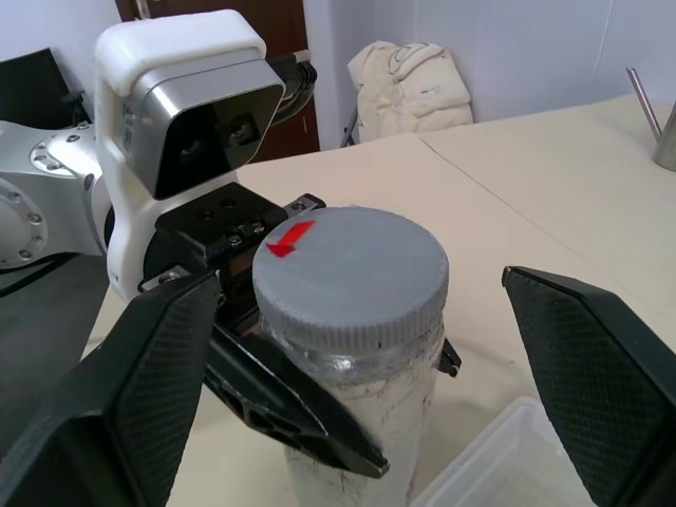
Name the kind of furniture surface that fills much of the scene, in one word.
Table
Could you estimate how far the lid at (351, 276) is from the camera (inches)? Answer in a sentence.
It's 4 inches away.
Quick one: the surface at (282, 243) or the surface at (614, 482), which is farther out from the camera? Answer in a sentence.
The surface at (282, 243) lies farther out.
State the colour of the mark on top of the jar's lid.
Bright red
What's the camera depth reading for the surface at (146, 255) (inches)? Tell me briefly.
Approximately 6 inches.
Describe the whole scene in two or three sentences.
A robot arm with a black gripper and a camera mounted on it holds a clear, scuffed jar with a grey screw-on lid over a pale tabletop. The dark fingers of another gripper frame the view on both sides, and a clear plastic container sits at the lower right. In the background are a bundle of cream fabric, a brown door and pale walls.
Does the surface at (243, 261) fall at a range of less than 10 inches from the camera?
Yes
